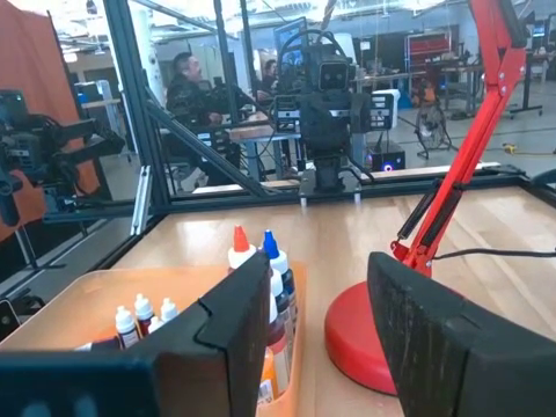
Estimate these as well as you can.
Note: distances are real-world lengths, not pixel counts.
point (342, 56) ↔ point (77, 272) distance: 538 millimeters
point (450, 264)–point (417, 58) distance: 3571 millimeters
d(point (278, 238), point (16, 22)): 1024 millimeters
